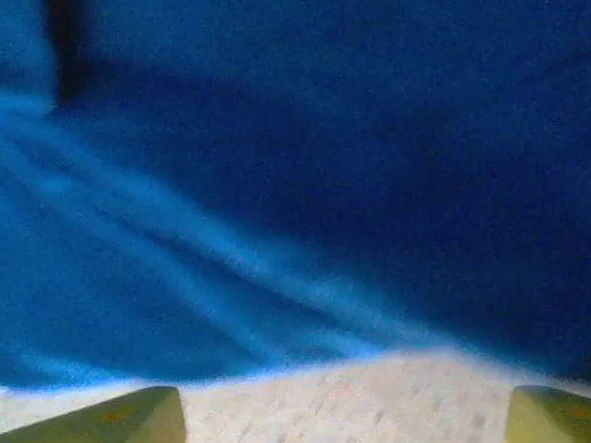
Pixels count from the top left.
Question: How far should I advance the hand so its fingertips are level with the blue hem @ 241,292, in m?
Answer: 0.031 m

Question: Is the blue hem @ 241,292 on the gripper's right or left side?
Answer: Left

